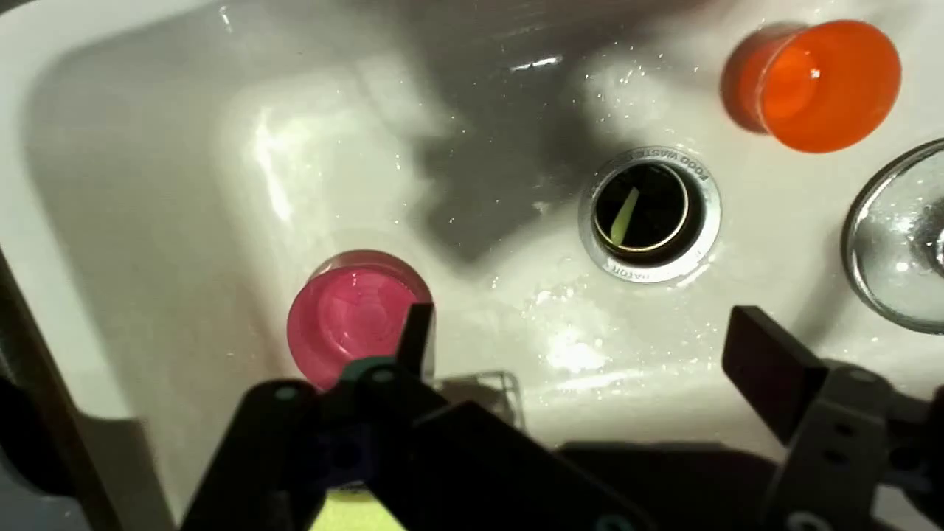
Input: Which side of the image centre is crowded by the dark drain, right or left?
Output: right
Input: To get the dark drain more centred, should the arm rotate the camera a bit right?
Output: yes
